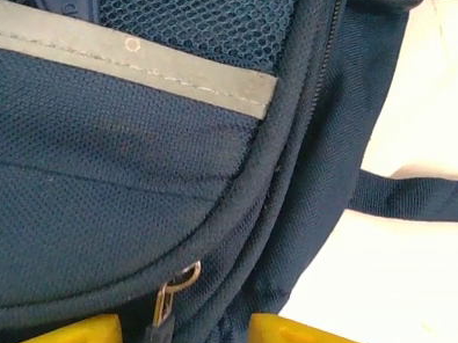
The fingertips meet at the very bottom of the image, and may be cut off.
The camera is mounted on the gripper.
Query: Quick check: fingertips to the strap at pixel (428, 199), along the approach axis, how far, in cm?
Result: Something like 14 centimeters.
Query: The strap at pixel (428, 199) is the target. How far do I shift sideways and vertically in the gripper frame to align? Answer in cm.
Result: Shift 13 centimeters right and 5 centimeters down.
